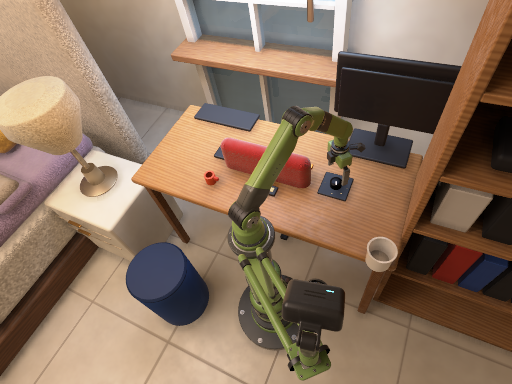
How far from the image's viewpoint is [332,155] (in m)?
1.213

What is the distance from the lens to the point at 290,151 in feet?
3.147

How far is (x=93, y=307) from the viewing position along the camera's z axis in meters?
2.084

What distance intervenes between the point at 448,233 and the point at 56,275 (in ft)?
7.109

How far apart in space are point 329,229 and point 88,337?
1619mm

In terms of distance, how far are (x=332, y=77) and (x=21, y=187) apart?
5.970 ft

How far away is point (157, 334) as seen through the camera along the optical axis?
1932 millimetres

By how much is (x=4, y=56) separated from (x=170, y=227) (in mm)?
1462

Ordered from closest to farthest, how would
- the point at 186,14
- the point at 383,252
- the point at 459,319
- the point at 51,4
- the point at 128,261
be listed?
the point at 383,252
the point at 51,4
the point at 459,319
the point at 186,14
the point at 128,261

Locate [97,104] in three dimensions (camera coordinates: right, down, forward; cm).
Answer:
(-96.4, -53.2, 200.1)

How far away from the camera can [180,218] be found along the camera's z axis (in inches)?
93.29

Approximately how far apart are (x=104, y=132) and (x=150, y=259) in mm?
1060

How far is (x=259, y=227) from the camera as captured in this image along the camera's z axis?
42.10 inches

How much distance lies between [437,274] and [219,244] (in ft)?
4.275

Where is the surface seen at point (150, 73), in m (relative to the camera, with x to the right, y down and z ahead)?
(-0.917, -1.030, 2.861)

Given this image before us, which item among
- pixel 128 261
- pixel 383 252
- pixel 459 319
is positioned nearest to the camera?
pixel 383 252

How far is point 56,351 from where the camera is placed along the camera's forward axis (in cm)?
195.5

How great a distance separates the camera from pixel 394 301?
1.830m

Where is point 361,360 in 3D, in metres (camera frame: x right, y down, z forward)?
(0.549, 0.877, 1.712)

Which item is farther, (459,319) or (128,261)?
(128,261)

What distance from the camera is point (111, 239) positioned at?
190.8 centimetres

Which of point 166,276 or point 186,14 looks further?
point 186,14
